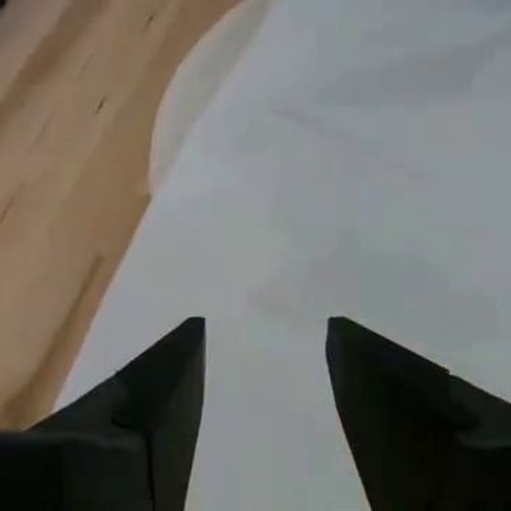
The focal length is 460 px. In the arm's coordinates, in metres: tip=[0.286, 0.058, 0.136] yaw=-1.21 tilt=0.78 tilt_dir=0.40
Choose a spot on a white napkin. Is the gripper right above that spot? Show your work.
White napkin: at (369, 198)
Spot straight below the gripper: (258, 412)
Gap right in the image ≈ 0.071 m
Gap up in the image ≈ 0.123 m
Image right, in the arm's axes = (cos(yaw), sin(yaw)) = (cos(-1.21), sin(-1.21)) = (0.353, -0.936)
Image up, in the arm's axes = (-sin(yaw), cos(yaw)) = (0.936, 0.353)
Move = gap right × image right + gap up × image up = 0.071 × (0.353, -0.936) + 0.123 × (0.936, 0.353) = (0.140, -0.023) m
New position = tip + move = (0.286, 0.058) + (0.140, -0.023) = (0.426, 0.035) m
Length of the move = √(0.140² + (-0.023)²) = 0.142 m
Lined up (within 0.02 m)? 0.142 ≥ 0.02, so no
